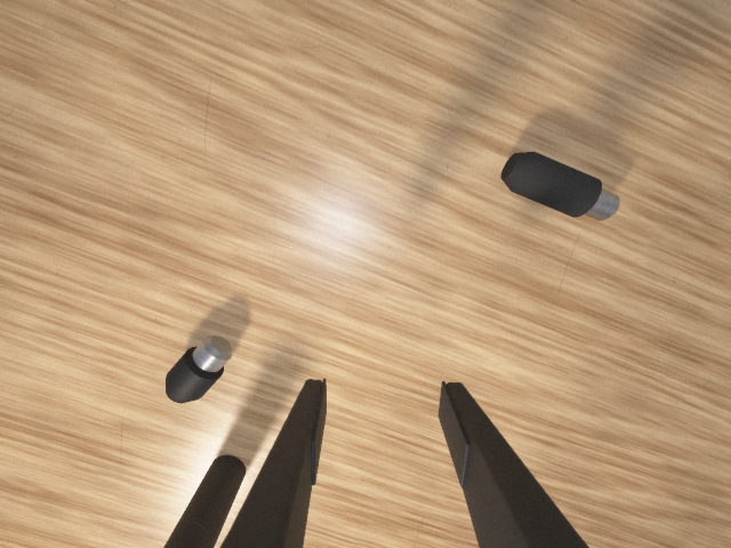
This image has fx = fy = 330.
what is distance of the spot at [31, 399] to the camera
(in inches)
About 7.3 in from the camera.

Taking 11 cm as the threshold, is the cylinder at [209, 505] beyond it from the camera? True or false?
true

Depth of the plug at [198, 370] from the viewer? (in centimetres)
16.2 cm or so.

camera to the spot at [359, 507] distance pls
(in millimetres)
Approximately 204 mm.

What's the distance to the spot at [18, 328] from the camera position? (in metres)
0.176 m, roughly.

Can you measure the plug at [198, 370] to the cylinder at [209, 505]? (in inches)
It comes to 2.7 in.

